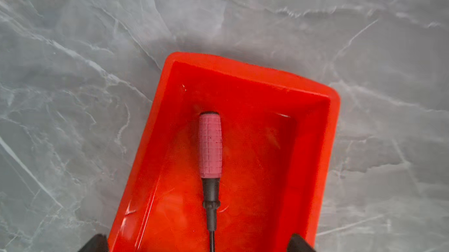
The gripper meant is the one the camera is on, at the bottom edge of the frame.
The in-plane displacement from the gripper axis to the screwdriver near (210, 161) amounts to 0.007 meters right and 0.028 meters down.
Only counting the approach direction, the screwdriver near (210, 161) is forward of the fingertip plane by 0.093 meters.
